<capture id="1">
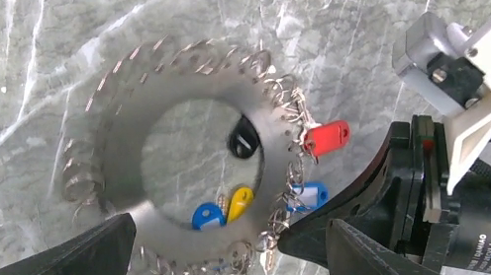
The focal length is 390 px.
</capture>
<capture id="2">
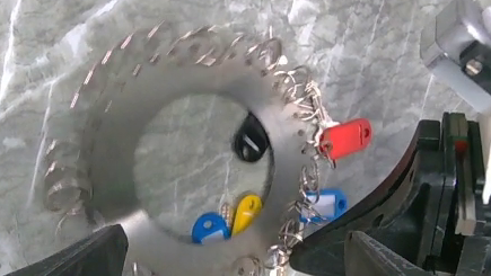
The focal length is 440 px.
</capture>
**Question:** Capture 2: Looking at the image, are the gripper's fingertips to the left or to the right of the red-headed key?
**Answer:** Left

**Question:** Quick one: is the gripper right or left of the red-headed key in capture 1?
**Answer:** Left

